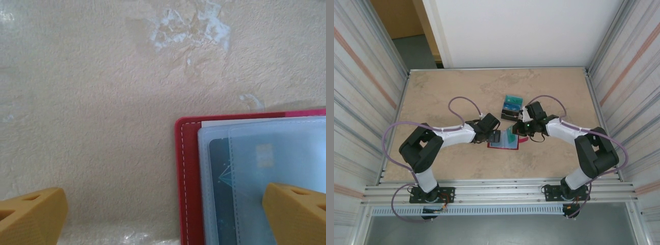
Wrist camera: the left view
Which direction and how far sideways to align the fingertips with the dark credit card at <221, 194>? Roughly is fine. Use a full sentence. Relative to the jaws, the side-to-side position of the dark credit card at <221, 194> is 3 centimeters to the right.
